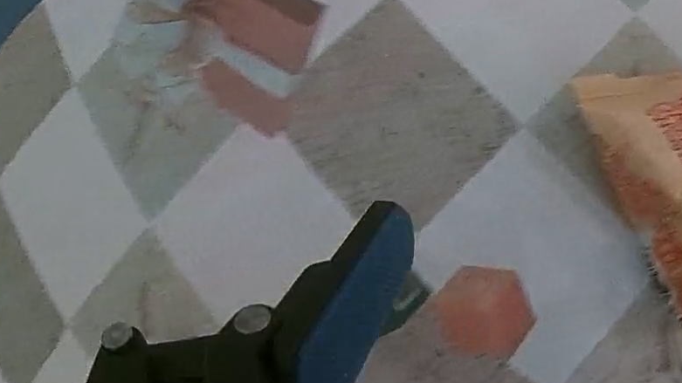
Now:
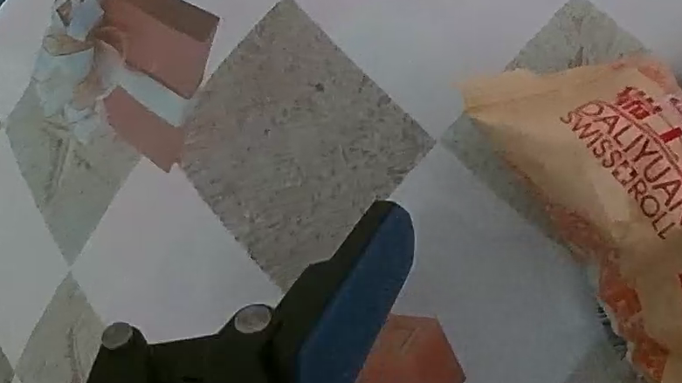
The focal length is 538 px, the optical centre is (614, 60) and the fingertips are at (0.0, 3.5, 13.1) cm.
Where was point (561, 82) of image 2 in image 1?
[638, 85]
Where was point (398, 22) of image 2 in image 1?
[491, 26]
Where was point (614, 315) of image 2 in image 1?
[662, 267]
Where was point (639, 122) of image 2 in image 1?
out of view
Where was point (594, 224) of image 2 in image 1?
[661, 192]
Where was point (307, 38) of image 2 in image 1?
[411, 32]
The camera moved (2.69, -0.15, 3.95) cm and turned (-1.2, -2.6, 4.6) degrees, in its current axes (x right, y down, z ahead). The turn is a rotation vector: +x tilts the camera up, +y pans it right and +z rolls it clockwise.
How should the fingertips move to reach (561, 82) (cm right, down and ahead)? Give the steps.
Match in image 1: (638, 85)
Lens distortion: small
Corrected for the turn = (638, 85) rotated by (1.2, 2.6, -4.6) degrees = (664, 71)
Disparity in x = 664 − 561 = 103 px
Pixels from centre = 664 − 614 = 50 px
Depth = (focal length × move right − pixels from centre × move ahead) ÷ disparity = (538 × 2.69 − 50 × 3.95) ÷ 103 = (1447.22 − 197.5) ÷ 103 = 1249.72 ÷ 103 = 12.1 cm
Right of the camera = (x − centre x) × depth ÷ focal length = (561 − 614) × 12.1 ÷ 538 = -1.2 cm
Down from the camera = (y − centre y) × depth ÷ focal length = (82 − 60) × 12.1 ÷ 538 = 0.5 cm
Offset = (right, down, depth) − fingertips = (-1.2, 0.5, 12.1) − (0.0, 3.5, 13.1) = (-1.2, -3.0, -1.0) cm
If I closed now, would that point be between the fingertips? no
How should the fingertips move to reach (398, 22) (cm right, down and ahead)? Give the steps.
Match in image 1: (491, 26)
Lens distortion: too large to triangulate
Estimated depth ≈ 14.6 cm
Right of the camera ≈ -6.2 cm
Down from the camera ≈ -1.1 cm
Offset = (right, down, depth) − fingertips = (-6.2, -1.1, 14.6) − (0.0, 3.5, 13.1) = (-6.2, -4.6, 1.5) cm
If I closed now, would that point be between the fingertips? no
